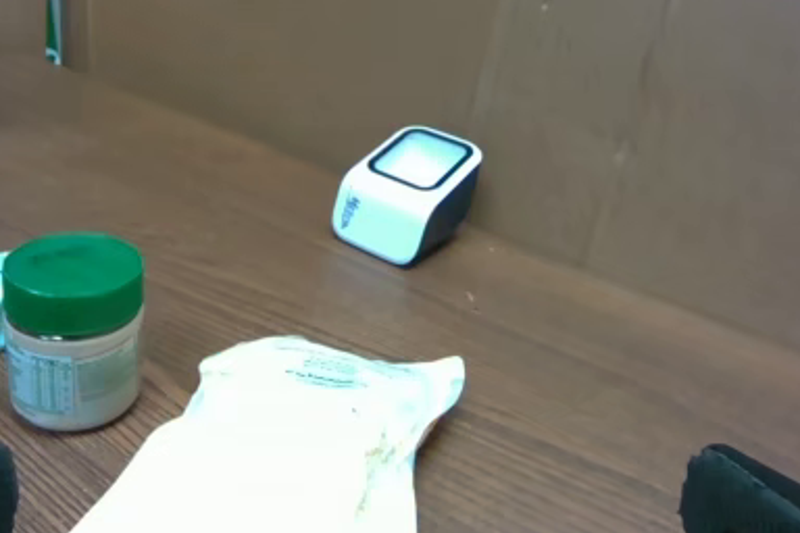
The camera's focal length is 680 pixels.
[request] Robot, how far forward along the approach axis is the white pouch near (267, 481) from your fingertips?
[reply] 15.6 cm
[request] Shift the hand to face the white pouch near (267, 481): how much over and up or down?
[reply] 4.5 cm to the left, then 15.8 cm down
